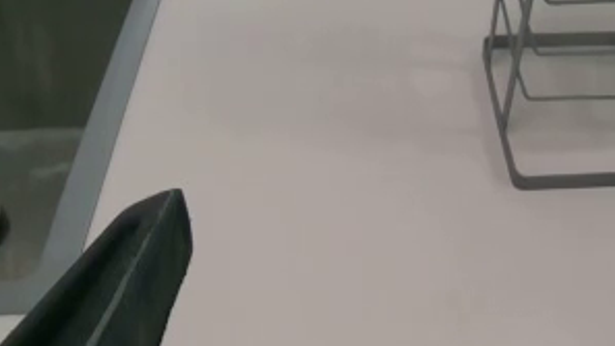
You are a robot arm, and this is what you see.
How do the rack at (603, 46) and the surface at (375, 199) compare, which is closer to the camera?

The closer one is the surface at (375, 199).

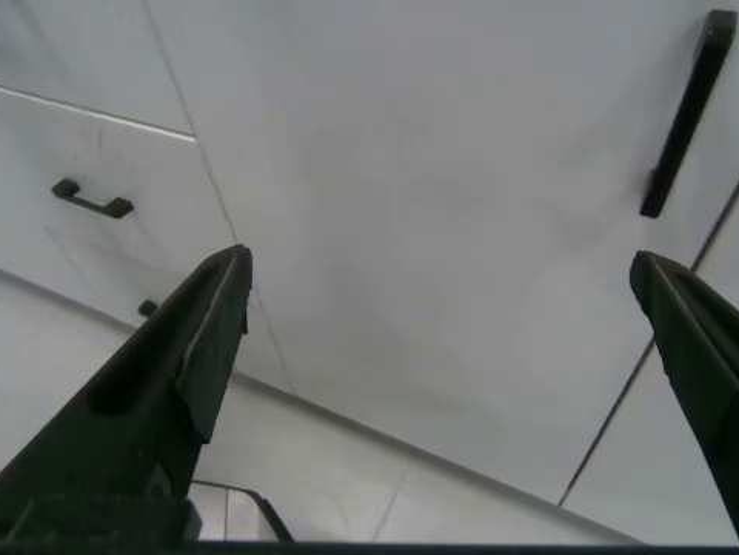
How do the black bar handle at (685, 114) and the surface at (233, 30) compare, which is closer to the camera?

The closer one is the black bar handle at (685, 114).

